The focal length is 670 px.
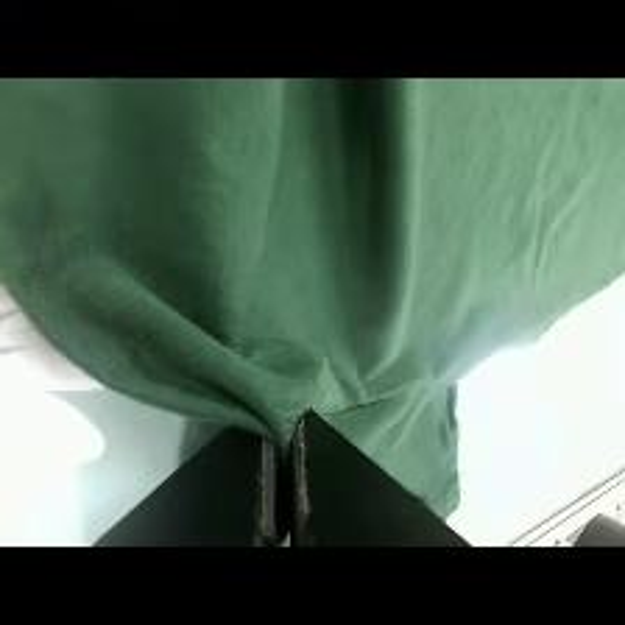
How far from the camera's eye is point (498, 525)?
463 millimetres

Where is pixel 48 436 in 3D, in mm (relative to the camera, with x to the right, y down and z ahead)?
(-64, 30, 177)

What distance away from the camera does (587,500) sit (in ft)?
1.918

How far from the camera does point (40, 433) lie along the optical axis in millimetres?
175

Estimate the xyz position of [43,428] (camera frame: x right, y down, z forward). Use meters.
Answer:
(-0.065, 0.028, 0.175)

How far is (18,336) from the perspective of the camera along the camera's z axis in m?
0.162

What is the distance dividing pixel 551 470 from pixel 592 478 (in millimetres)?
118

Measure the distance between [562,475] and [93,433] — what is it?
439 mm

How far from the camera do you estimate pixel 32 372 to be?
6.59 inches

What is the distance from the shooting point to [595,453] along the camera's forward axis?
56.6cm

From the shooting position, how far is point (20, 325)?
16.1 centimetres

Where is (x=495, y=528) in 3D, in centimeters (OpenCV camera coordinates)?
(14.0, 14.1, 46.0)

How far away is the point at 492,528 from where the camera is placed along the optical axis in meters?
0.457

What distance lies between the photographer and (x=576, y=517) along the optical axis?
1.873 ft
